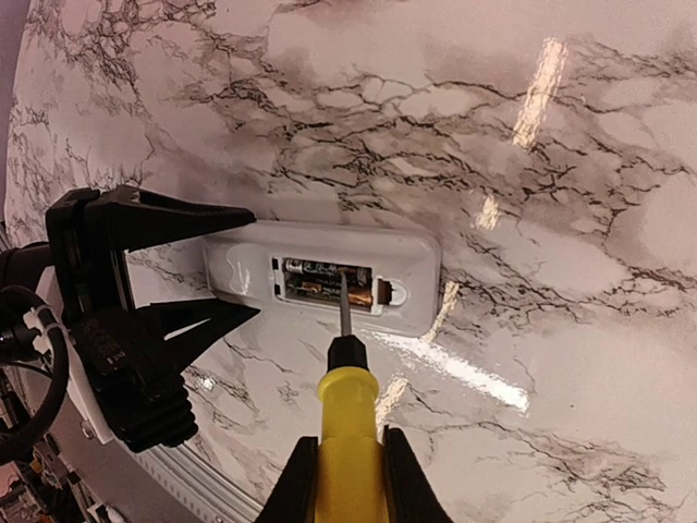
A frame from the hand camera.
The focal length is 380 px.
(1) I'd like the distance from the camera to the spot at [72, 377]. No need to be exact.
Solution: 9 cm
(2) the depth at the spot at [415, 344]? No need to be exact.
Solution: 19 cm
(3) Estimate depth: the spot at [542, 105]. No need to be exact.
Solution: 13 cm
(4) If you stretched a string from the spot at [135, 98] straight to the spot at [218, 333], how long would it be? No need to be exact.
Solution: 19 cm
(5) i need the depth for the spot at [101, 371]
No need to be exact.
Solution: 9 cm
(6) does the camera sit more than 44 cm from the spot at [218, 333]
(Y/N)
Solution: N
